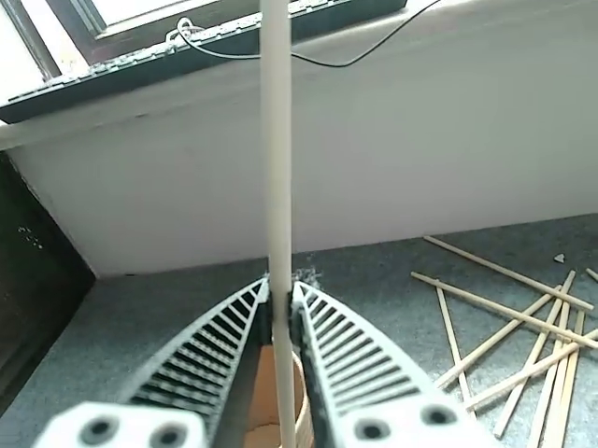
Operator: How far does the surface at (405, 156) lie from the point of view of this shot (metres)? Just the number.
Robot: 0.468
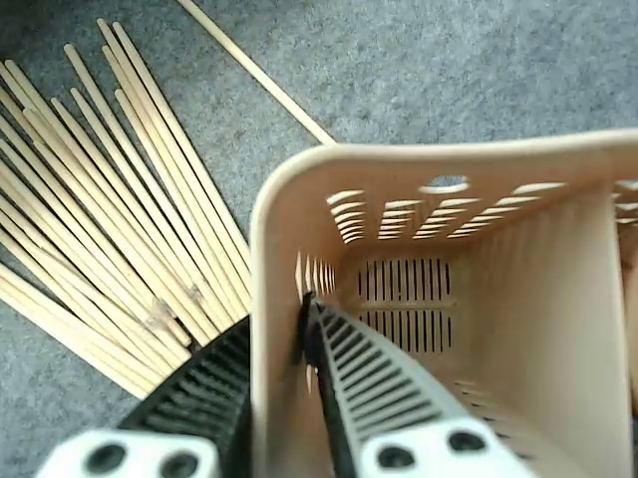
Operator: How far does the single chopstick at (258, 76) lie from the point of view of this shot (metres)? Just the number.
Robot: 0.204
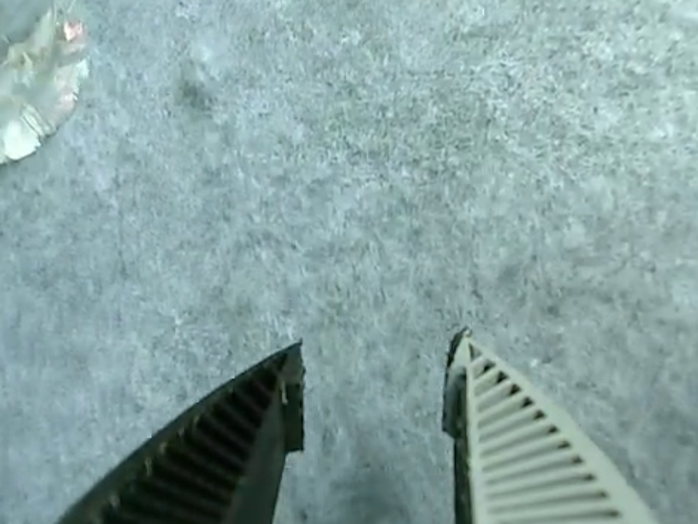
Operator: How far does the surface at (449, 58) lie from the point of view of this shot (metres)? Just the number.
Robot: 0.170
